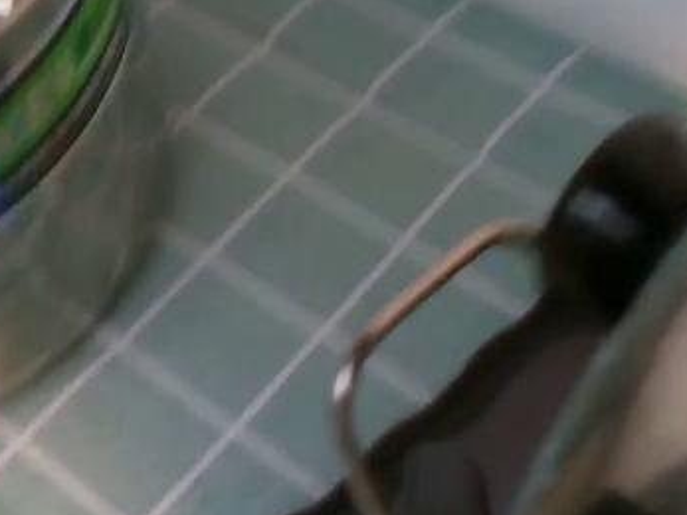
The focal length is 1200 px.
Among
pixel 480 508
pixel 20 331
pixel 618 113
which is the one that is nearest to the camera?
pixel 480 508

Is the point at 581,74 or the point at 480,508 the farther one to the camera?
the point at 581,74

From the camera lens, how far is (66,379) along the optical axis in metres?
0.366

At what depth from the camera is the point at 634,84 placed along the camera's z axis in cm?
42.2

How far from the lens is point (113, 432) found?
13.94 inches

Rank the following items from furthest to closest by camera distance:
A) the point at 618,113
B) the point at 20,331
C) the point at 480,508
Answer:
the point at 618,113 → the point at 20,331 → the point at 480,508

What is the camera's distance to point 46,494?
1.128 ft

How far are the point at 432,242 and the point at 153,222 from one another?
0.093 m

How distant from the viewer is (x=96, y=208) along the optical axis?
33.9cm

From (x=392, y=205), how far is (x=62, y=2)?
14.5cm

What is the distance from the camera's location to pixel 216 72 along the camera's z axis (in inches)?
17.36

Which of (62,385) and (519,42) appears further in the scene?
(519,42)

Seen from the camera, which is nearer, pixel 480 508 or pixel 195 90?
pixel 480 508

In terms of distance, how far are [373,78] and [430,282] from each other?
9.4 centimetres

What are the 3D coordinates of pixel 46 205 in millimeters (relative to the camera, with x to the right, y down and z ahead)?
(-78, -14, 316)

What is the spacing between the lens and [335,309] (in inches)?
14.76

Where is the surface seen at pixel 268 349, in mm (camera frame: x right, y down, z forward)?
(-23, 28, 368)

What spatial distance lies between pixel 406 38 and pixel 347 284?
0.112 meters

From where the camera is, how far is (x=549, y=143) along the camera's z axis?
16.09 inches

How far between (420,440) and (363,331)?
1.59 inches

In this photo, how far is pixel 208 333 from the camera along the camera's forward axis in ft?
1.223

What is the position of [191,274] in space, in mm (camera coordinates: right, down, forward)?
(-49, 5, 387)

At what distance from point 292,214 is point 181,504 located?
10.5 cm
